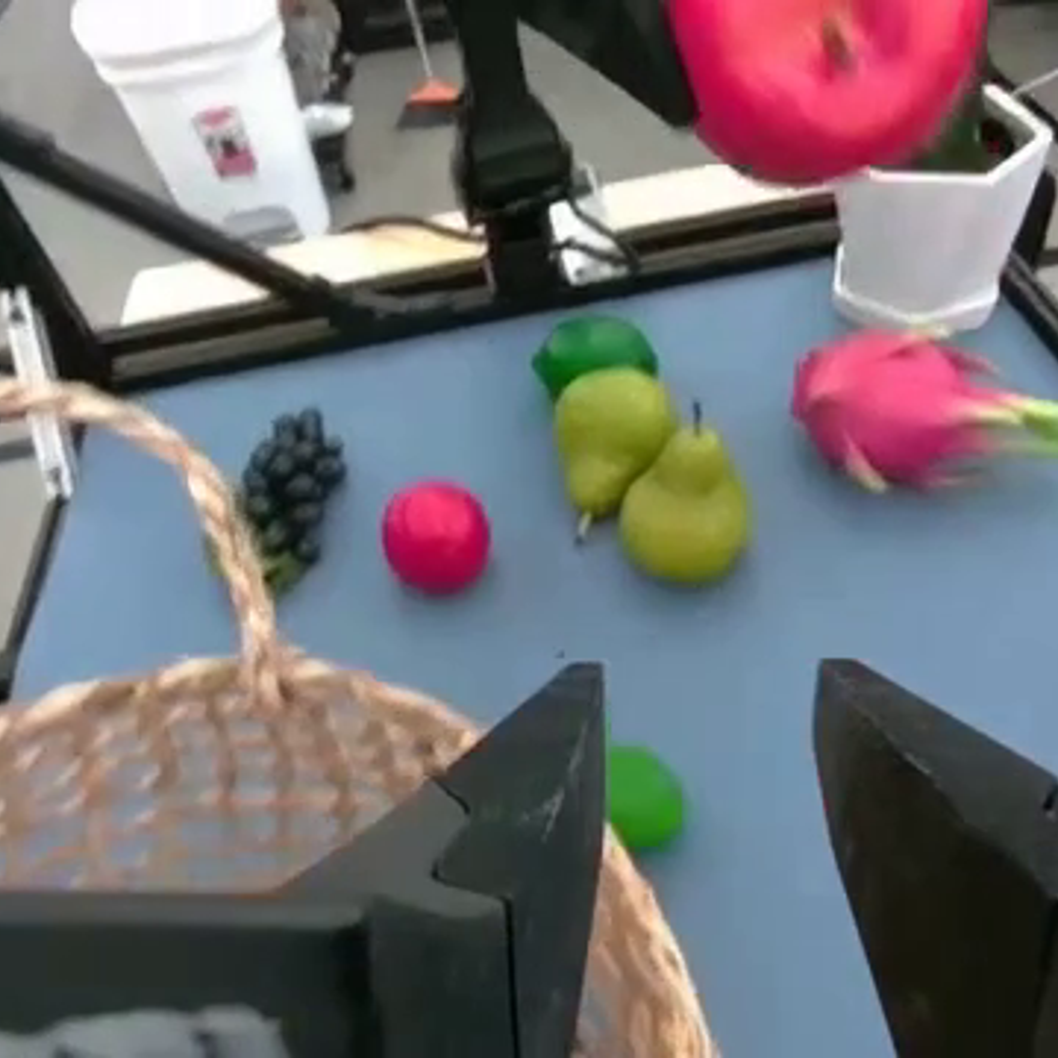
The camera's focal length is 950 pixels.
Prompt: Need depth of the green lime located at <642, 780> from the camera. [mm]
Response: Close to 452mm.

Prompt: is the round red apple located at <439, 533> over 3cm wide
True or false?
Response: true

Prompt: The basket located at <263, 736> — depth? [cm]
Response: That's 36.2cm.

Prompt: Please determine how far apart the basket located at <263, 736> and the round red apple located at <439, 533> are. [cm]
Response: Roughly 21.6cm in a straight line.

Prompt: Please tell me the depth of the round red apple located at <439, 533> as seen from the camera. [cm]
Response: I'd estimate 56.1cm.

